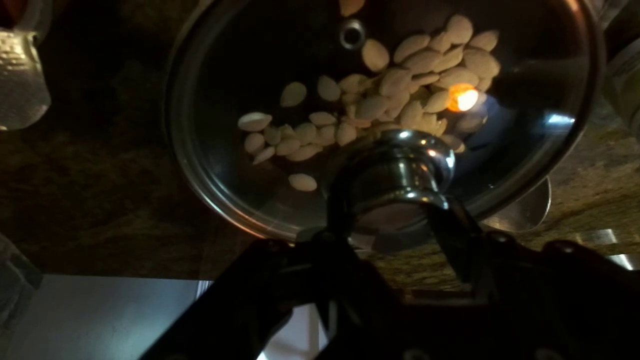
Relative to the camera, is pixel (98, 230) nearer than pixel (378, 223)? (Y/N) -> N
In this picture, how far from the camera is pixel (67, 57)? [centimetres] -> 20.3
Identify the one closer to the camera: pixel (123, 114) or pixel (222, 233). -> pixel (123, 114)
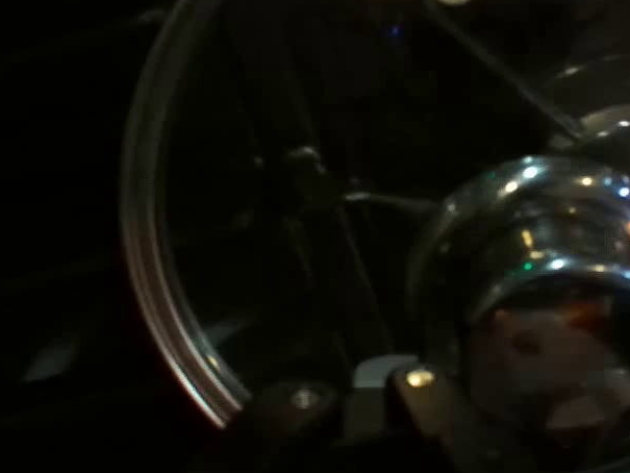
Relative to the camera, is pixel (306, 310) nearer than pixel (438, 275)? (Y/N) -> N
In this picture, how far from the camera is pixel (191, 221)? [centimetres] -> 25.2
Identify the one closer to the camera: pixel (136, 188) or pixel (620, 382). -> pixel (620, 382)
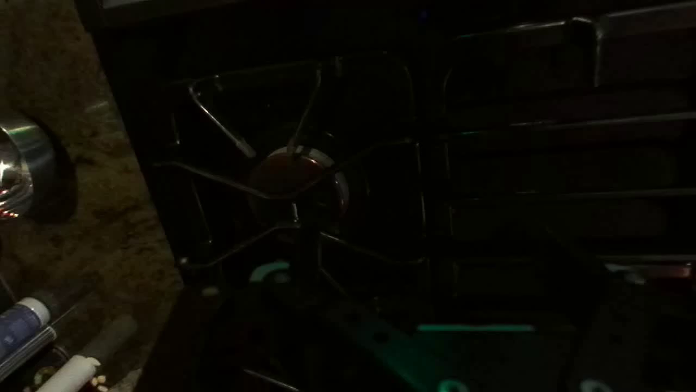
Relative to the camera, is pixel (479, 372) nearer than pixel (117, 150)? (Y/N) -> Y
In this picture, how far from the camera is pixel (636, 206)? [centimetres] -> 31.4
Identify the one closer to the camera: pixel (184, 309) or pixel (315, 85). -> pixel (184, 309)
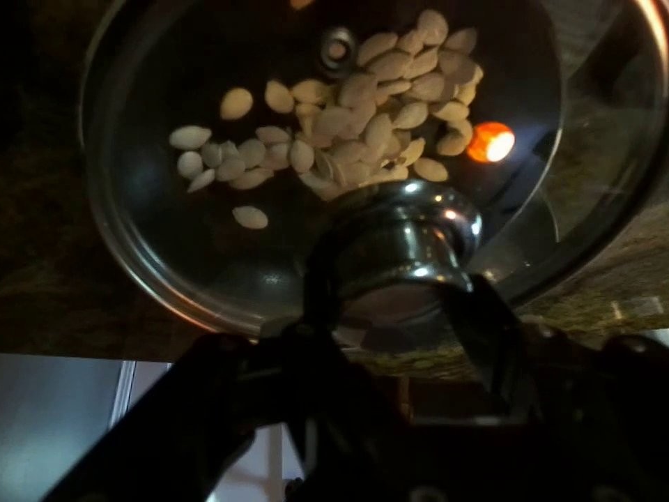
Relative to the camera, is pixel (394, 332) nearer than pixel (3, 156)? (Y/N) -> Y
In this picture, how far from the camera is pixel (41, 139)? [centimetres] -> 26.1
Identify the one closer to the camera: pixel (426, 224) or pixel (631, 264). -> pixel (426, 224)
